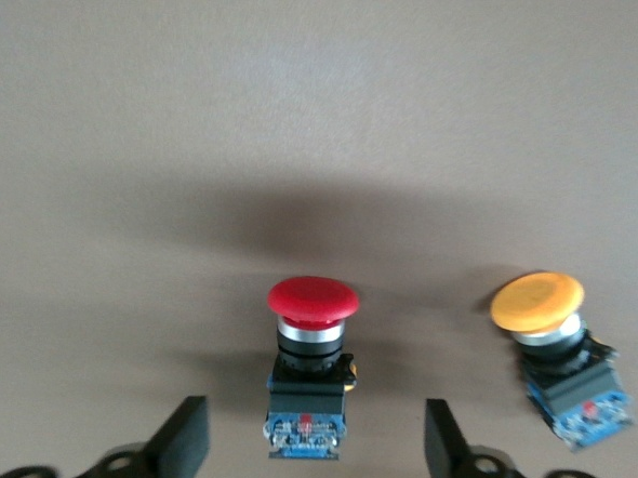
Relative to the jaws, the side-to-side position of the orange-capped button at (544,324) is 0.095 meters right.
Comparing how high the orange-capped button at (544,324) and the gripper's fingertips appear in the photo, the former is higher.
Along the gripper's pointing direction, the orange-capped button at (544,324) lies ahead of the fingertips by 0.016 meters.
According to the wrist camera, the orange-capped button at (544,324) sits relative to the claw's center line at 0.031 meters up.
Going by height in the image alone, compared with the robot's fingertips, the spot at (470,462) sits lower.
